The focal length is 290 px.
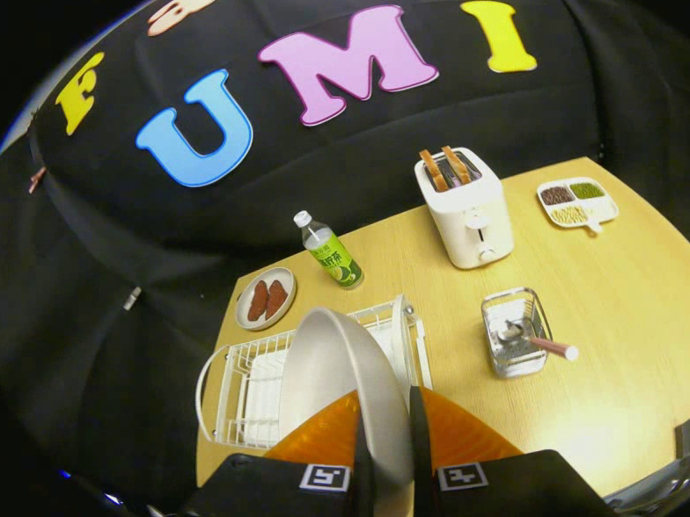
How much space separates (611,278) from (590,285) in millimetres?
46

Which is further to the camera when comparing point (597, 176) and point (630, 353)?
point (597, 176)

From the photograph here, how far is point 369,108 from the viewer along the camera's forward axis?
1.968ft

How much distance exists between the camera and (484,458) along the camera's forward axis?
6.2 centimetres

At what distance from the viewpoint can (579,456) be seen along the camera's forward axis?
17.0cm

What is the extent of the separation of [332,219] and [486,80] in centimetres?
61.4

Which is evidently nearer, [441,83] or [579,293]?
[579,293]

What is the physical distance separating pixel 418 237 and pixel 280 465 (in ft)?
2.020

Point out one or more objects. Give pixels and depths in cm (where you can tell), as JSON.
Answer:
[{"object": "white toaster", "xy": [468, 210], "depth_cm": 39.5}, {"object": "wooden table", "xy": [617, 327], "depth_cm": 26.4}, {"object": "spoon", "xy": [548, 345]}, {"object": "divided snack tray", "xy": [577, 200], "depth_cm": 44.8}, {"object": "small metal basket", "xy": [513, 335], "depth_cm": 33.1}, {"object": "green-labelled bottle", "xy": [330, 251], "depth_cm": 54.0}]

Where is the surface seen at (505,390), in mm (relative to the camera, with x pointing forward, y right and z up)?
(301, 207, -203)

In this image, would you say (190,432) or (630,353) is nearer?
(630,353)

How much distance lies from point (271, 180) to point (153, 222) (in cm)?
42.8

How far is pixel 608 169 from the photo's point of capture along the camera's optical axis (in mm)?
667

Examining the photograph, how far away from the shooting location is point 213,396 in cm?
55.9

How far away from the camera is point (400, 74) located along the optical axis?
535 millimetres

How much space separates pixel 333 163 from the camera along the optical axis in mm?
698

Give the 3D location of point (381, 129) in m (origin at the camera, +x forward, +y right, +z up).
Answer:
(0.638, 0.075, 0.363)

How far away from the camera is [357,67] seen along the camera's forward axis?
20.54 inches
